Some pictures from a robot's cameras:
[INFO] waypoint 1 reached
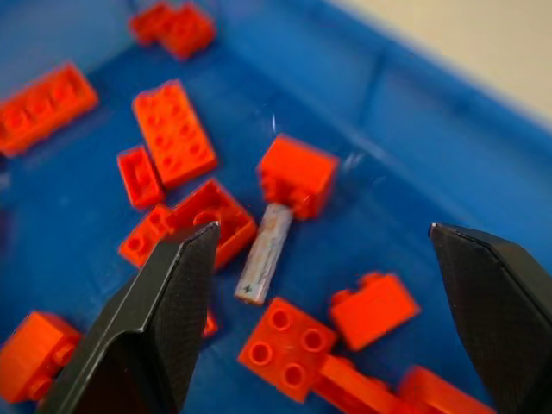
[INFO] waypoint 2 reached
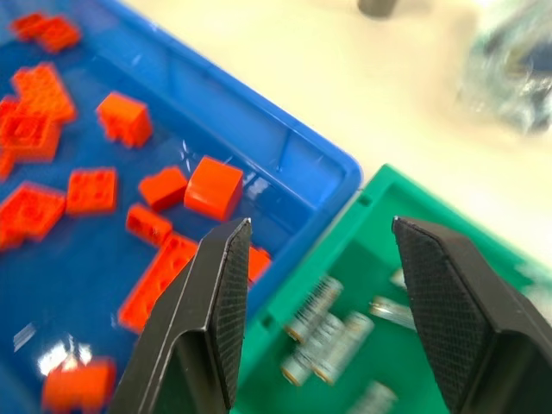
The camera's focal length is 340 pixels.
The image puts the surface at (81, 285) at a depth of 20.9 cm.
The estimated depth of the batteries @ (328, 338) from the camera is 20.6 cm.
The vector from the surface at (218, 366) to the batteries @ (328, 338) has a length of 15.7 cm.
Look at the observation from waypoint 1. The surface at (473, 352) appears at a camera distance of 7.9 cm.
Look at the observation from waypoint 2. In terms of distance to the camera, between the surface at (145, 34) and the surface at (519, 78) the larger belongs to the surface at (519, 78).
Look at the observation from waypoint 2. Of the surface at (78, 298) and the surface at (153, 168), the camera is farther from the surface at (153, 168).
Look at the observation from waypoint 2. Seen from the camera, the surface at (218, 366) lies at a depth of 6.4 cm.
